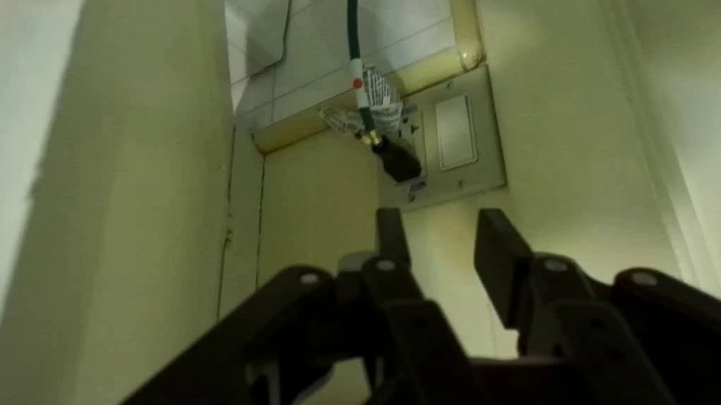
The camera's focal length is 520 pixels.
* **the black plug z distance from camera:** 0.445 meters
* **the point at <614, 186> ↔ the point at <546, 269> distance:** 0.272 meters
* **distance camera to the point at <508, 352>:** 0.384 meters
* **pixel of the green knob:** not in frame
